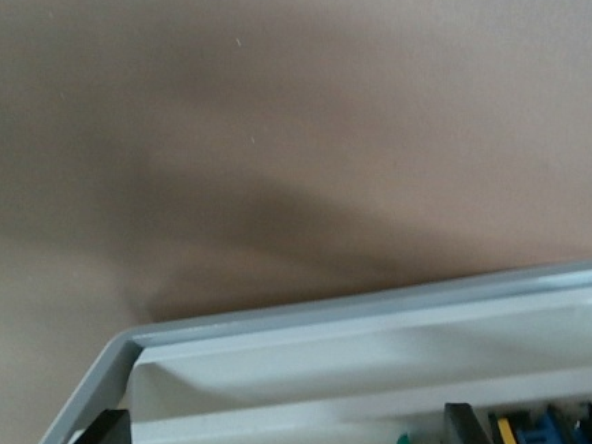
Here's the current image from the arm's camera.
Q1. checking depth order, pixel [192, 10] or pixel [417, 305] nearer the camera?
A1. Pixel [192, 10]

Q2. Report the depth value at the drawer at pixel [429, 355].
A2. About 26.4 cm

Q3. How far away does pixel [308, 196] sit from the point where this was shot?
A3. About 26.5 cm

